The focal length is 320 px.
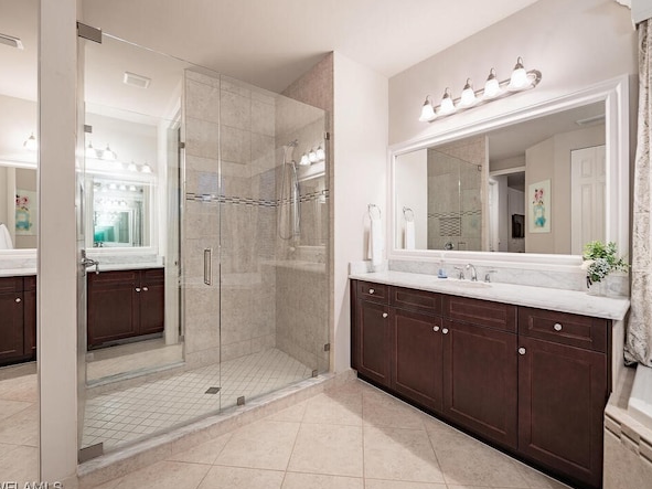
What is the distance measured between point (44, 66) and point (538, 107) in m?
2.71

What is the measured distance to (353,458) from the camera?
179 cm

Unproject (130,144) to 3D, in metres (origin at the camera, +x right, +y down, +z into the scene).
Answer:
(-1.41, -0.73, 2.33)

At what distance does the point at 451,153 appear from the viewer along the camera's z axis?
8.55 ft

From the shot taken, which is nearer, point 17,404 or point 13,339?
point 17,404

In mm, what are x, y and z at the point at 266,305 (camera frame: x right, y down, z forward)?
(-497, 507, 2705)

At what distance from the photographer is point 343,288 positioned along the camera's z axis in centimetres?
275

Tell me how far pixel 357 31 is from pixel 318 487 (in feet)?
9.45

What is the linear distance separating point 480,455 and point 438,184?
75.9 inches

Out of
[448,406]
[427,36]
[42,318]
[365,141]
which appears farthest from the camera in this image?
[365,141]

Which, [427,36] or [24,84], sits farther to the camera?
[24,84]

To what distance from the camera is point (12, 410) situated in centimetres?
229

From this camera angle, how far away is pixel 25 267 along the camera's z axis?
129 inches

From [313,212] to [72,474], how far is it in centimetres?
209

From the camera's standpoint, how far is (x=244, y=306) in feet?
8.57

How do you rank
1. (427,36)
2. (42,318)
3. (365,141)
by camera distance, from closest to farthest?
1. (42,318)
2. (427,36)
3. (365,141)

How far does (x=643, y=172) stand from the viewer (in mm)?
1603

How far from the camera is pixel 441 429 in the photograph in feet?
6.66

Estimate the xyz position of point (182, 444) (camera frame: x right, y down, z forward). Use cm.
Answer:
(-81, 113, 185)

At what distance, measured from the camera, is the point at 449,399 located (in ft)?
6.66

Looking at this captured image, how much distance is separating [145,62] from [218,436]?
2.57 m

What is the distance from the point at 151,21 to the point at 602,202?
316 centimetres

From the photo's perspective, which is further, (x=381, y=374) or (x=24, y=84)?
(x=24, y=84)
